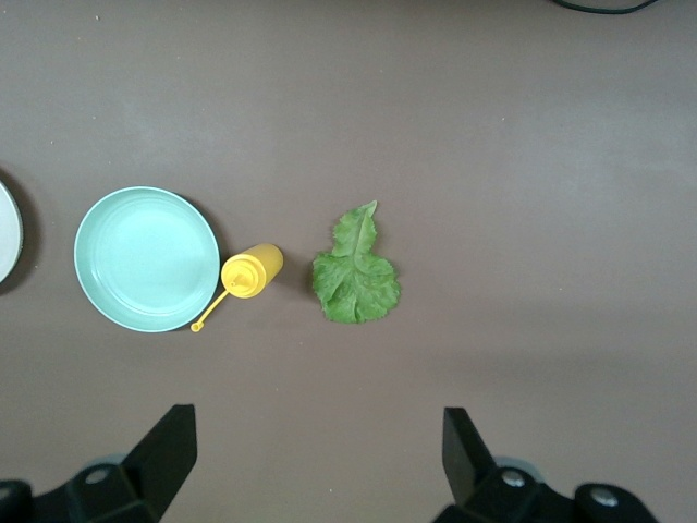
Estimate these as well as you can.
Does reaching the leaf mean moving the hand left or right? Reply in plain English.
To line up with the leaf, the gripper must shift right.
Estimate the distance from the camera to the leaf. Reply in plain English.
The leaf sits 57.7 centimeters from the camera.
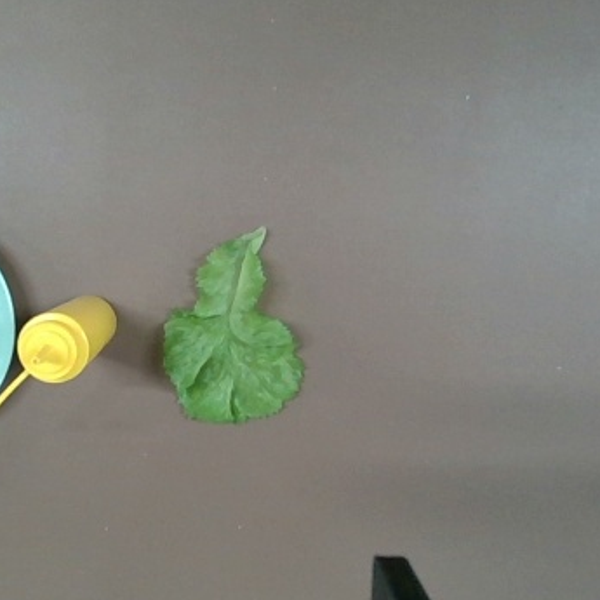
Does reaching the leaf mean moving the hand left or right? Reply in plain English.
To line up with the leaf, the gripper must shift right.
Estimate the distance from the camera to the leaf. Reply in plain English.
The leaf sits 57.8 centimeters from the camera.
